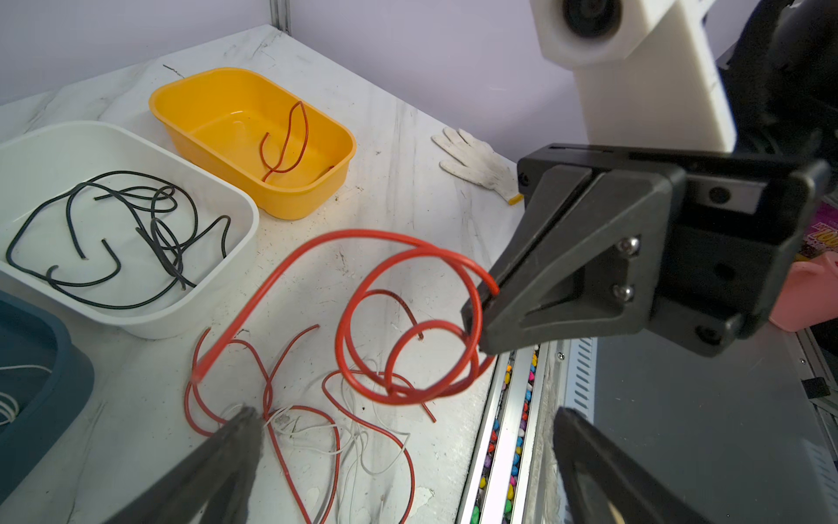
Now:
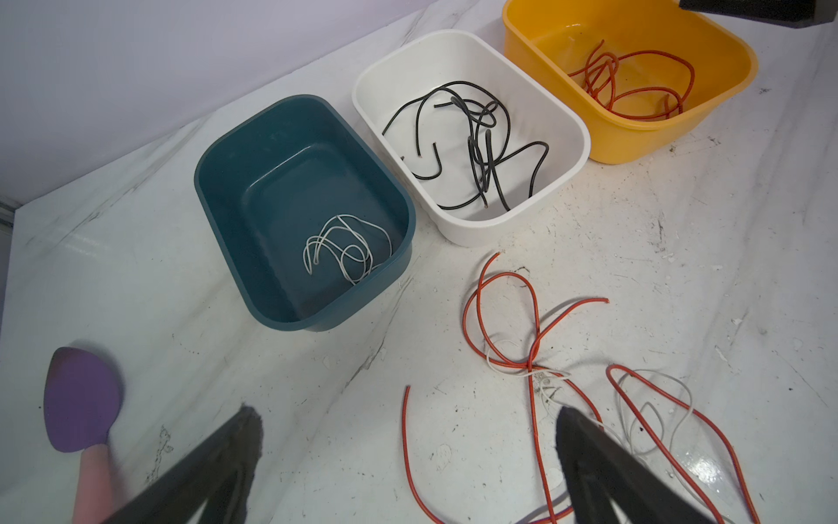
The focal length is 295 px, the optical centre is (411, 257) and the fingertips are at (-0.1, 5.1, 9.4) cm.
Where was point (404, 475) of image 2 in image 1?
out of view
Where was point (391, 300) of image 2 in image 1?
[77, 445]
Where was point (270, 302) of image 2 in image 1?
out of view
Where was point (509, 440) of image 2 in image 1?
[264, 497]
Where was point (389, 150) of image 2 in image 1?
[14, 275]
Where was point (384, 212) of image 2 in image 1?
[36, 344]
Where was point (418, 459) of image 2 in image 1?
out of view
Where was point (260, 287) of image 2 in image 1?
out of view
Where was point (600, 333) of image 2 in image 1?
[320, 353]
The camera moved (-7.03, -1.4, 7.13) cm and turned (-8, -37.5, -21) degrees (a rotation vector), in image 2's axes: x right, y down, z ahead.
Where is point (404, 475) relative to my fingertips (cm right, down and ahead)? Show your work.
In image 1: out of view, so can't triangulate
Depth ≈ 23.9 cm
Right of the camera ≈ -0.6 cm
Down from the camera ≈ 16.5 cm
From the fingertips = (right, down, depth) − fingertips = (-0.6, 16.5, 23.9) − (-0.1, 5.1, 9.4) = (-0.5, 11.4, 14.5) cm
Would the fingertips close on that exact spot? no
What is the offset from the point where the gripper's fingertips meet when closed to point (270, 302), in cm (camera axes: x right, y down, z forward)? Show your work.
In image 1: out of view, so can't triangulate
Depth ≈ 27.4 cm
Right of the camera ≈ -13.1 cm
Down from the camera ≈ 3.9 cm
From the fingertips = (right, down, depth) − fingertips = (-13.1, 3.9, 27.4) − (-0.1, 5.1, 9.4) = (-13.0, -1.2, 18.0) cm
Would the fingertips close on that exact spot? no
